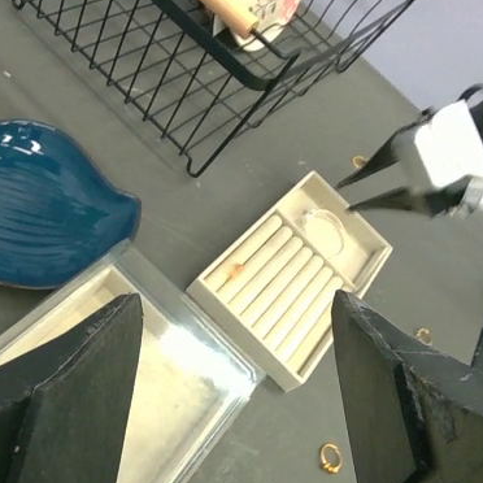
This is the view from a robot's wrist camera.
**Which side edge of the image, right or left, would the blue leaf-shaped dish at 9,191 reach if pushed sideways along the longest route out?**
right

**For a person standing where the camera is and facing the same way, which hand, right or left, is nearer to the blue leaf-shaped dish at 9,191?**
left

